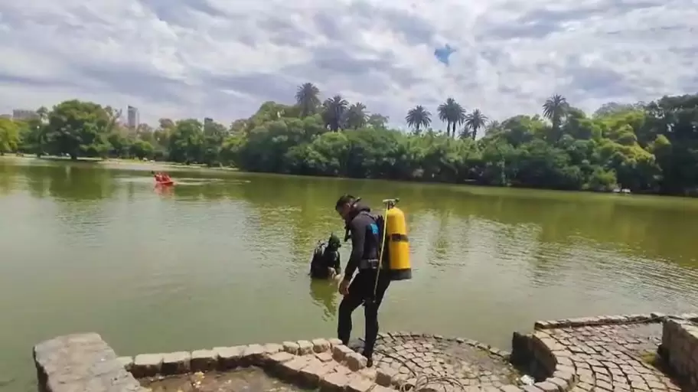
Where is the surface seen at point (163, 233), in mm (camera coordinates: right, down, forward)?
(-5677, 1135, 15836)

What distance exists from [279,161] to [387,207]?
62083 mm

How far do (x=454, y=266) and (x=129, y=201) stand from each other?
55.2ft

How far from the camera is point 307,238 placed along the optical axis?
1587 cm

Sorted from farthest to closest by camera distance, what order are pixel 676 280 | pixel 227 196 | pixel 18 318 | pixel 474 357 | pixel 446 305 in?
1. pixel 227 196
2. pixel 676 280
3. pixel 446 305
4. pixel 18 318
5. pixel 474 357

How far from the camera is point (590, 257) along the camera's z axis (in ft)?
50.8

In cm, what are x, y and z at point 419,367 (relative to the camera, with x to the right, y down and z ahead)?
(83, 201, 606)

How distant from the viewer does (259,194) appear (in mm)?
31312

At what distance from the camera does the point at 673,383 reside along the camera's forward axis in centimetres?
529

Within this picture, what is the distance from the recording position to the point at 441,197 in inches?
1425

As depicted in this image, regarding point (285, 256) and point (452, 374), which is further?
point (285, 256)

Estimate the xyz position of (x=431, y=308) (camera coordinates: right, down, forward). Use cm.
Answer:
(147, 201, 928)

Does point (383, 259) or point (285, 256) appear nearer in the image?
point (383, 259)

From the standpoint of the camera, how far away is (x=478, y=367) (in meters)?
6.22

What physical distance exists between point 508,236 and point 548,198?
22.9m

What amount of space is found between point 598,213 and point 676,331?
26004mm

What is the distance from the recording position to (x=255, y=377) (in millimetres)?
4871

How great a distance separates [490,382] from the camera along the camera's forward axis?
5.86 meters

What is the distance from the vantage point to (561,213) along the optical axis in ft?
93.9

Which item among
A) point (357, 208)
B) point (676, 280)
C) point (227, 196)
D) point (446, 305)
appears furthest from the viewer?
point (227, 196)

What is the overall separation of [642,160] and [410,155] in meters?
24.1

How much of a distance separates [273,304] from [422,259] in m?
5.98
